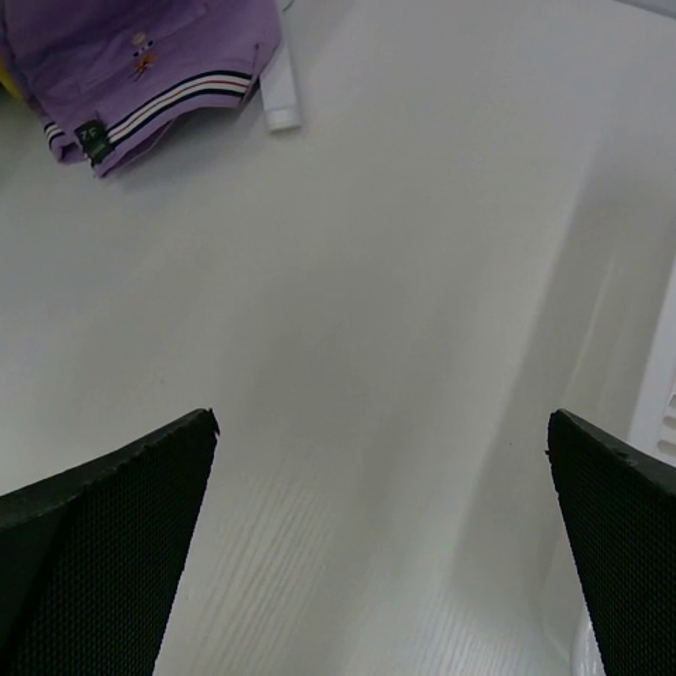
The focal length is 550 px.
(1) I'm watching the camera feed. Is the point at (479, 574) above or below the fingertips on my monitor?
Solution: Below.
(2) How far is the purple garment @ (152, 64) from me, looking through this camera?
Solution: 45.6cm.
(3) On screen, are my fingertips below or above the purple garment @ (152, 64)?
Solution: Below.
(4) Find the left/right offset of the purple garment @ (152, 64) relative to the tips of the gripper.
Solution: 19.4cm to the left.
